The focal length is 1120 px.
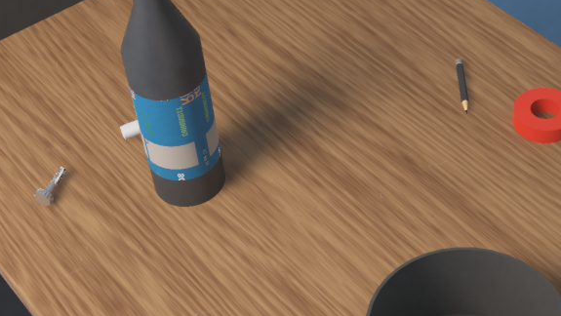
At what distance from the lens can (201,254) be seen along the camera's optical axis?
3.706 ft

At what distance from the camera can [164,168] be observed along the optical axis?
114.1cm

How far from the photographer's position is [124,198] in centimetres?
119.4

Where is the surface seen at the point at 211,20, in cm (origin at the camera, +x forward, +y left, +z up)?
(139.3, 8.5, 16.9)

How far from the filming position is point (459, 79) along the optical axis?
4.161 ft

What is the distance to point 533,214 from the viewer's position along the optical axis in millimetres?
1126

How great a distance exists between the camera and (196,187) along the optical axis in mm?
1160

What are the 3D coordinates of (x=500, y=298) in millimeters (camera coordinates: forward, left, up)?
(1011, -200, -128)

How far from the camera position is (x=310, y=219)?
3.766 feet

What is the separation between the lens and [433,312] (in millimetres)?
1037

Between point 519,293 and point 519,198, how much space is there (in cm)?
17.5

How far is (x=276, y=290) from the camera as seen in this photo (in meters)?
1.088

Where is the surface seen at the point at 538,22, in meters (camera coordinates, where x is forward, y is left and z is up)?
(2.611, -0.602, 0.316)
